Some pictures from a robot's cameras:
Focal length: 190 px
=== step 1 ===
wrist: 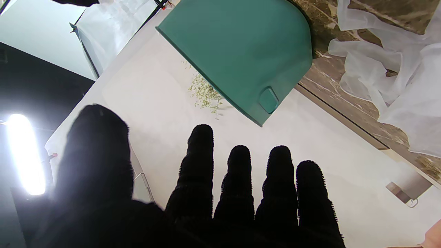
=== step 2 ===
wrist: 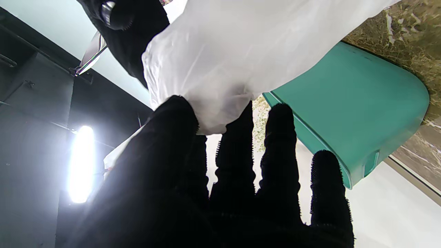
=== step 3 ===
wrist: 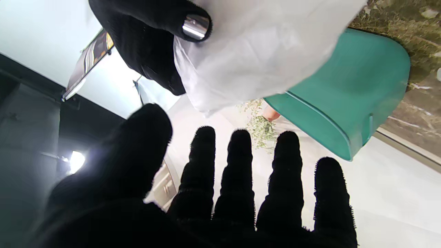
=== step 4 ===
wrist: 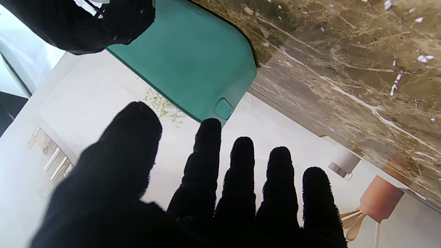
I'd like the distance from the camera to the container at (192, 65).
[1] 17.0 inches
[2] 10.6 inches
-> 2
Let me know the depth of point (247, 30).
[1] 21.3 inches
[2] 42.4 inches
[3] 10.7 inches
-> 3
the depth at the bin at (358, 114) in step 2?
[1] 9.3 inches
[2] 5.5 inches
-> 1
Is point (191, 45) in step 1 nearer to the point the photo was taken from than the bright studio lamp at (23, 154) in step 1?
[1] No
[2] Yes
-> 2
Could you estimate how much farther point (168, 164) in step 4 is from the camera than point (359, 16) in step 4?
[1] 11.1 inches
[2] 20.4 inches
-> 2
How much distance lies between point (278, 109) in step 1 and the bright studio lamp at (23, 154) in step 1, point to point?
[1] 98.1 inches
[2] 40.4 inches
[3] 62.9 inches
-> 1
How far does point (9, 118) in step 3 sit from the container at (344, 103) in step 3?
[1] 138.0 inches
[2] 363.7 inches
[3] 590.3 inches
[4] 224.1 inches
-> 1
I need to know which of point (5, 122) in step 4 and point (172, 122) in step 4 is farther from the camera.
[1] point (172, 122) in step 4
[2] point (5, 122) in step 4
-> 2
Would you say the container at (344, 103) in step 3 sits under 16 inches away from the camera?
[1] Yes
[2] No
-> 1
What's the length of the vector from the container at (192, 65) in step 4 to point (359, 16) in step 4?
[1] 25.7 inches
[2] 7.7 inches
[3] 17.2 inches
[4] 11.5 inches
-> 2
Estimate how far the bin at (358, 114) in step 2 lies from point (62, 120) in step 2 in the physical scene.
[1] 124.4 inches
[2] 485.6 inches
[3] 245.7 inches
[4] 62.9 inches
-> 1
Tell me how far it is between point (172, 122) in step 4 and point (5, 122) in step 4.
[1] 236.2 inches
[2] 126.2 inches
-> 2
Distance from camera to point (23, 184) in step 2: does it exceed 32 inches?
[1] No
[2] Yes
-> 2
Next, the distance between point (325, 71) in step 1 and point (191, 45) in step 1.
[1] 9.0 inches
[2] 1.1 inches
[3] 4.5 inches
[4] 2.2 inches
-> 1
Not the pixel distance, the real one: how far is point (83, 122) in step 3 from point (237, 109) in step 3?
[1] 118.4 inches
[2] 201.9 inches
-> 1
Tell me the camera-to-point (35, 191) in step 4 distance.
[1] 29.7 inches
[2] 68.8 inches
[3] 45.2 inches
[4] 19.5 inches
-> 1
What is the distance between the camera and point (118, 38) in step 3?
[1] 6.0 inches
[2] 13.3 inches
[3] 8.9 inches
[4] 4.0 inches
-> 1
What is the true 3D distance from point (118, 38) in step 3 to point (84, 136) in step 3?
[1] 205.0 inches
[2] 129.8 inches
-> 2
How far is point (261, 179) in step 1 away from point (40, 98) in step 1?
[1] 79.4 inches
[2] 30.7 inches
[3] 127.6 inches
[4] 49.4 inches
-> 3
